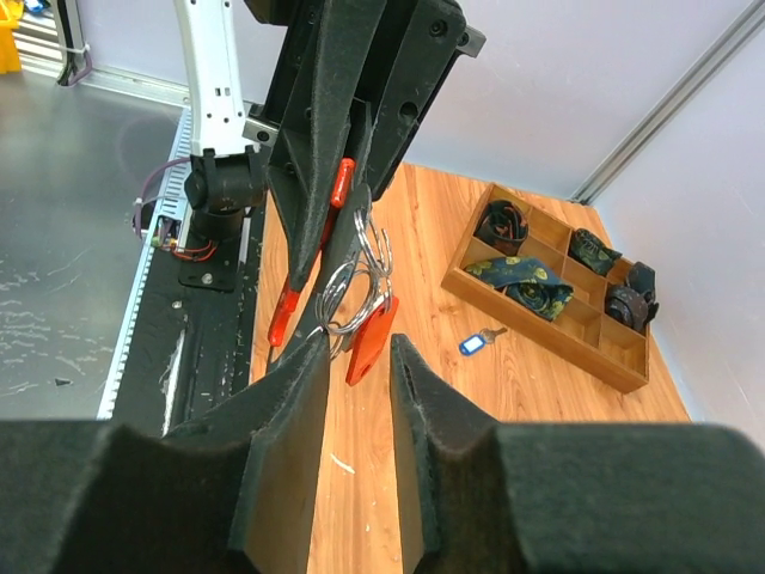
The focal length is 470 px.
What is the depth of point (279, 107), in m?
0.220
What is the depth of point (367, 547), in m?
0.488
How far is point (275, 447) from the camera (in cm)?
7.2
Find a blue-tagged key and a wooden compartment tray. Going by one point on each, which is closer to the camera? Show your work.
Blue-tagged key: at (473, 343), depth ~ 69.1 cm
Wooden compartment tray: at (604, 347), depth ~ 76.3 cm
Depths: 69.1 < 76.3
Answer: blue-tagged key
